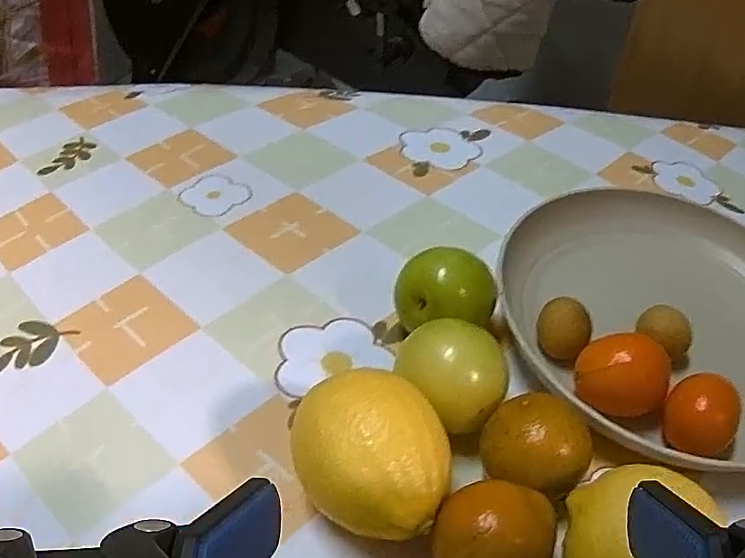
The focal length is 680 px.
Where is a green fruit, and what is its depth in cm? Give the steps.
Location: (444, 281)
Endpoints: (394, 290), (495, 285)
Size in the image = sqrt((495 - 394)^2 + (290 - 285)^2) = 101 px
True size: about 4.5 cm
Distance from the camera = focal length * true size / size in the image = 680 * 4.5 / 101 = 30.3 cm
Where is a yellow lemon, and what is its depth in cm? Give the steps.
Location: (368, 440)
Endpoints: (371, 369), (371, 536)
Size in the image = 536 - 369 = 167 px
True size: about 5.9 cm
Distance from the camera = focal length * true size / size in the image = 680 * 5.9 / 167 = 24.0 cm
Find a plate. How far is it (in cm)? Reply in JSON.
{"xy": [625, 253], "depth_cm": 38.2}
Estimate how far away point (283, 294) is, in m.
0.333
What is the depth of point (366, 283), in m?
0.348
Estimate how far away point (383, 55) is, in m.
1.055
